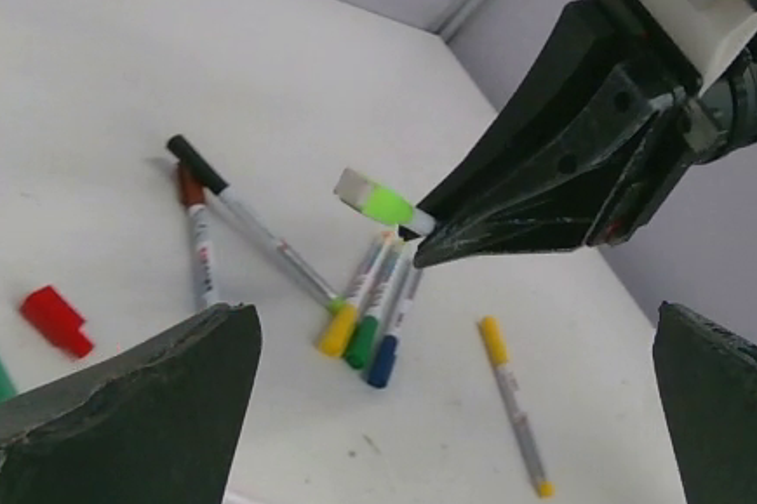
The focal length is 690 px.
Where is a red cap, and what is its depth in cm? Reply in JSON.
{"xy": [46, 310], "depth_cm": 28.9}
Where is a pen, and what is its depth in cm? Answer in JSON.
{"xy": [204, 174], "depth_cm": 39.8}
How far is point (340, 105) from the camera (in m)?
0.610
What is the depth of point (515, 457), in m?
0.457
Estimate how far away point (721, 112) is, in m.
0.269
